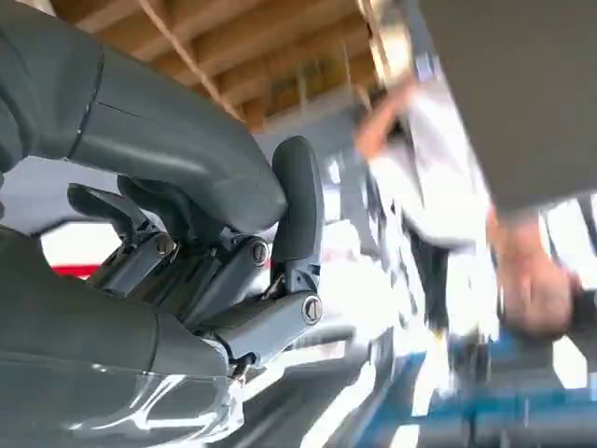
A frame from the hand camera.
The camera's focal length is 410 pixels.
### If I'm looking through this camera, how far away is the spot at pixel (508,121)? Reply in plain English.
The spot at pixel (508,121) has a depth from the camera of 10.7 inches.

### If I'm looking through this camera, how far away is the spot at pixel (468,121)? Reply in plain English.
The spot at pixel (468,121) has a depth from the camera of 11.1 inches.

### If I'm looking through this camera, how far away is the spot at pixel (559,57)? Reply in plain English.
The spot at pixel (559,57) has a depth from the camera of 10.8 inches.

### If I'm looking through this camera, how far away is the spot at pixel (417,305)? Reply in plain English.
The spot at pixel (417,305) has a depth from the camera of 79.9 inches.

### If I'm looking through this camera, how far away is the spot at pixel (534,50)? Reply in plain English.
The spot at pixel (534,50) has a depth from the camera of 11.1 inches.

### If I'm looking through this camera, how far away is the spot at pixel (377,208)? Reply in plain English.
The spot at pixel (377,208) has a depth from the camera of 80.8 inches.

### How far off is the spot at pixel (374,76) from whoever took this picture? Reply in plain English.
The spot at pixel (374,76) lies at roughly 10.0 inches from the camera.

### Work out how far the spot at pixel (508,121) is from the spot at pixel (417,305). Reply in plain English.
The distance from the spot at pixel (508,121) to the spot at pixel (417,305) is 73.9 inches.

